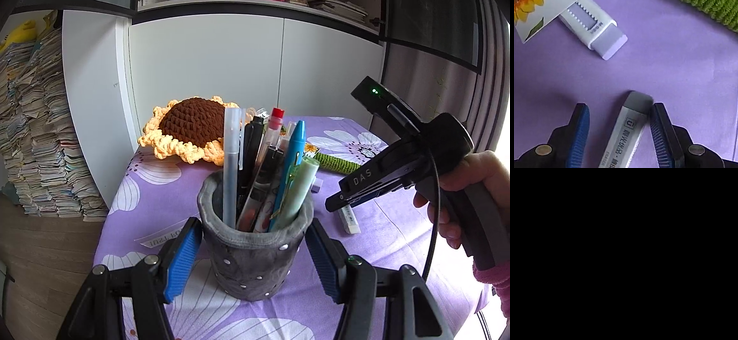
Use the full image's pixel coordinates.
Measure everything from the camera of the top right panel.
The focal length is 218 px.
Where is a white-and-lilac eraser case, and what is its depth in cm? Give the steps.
Location: (594, 27)
Edges: (581, 41), (607, 14)
Span in the image = sqrt((607 - 581)**2 + (41 - 14)**2) = 37 px
Actual span ~ 2.4 cm
Depth = focal length * actual span / span in the image = 218 * 2.4 / 37 = 14.1 cm
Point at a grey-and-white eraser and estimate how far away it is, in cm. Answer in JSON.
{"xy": [622, 147], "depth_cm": 11.8}
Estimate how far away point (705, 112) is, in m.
0.121
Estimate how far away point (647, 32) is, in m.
0.142
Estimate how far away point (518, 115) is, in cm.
14.8
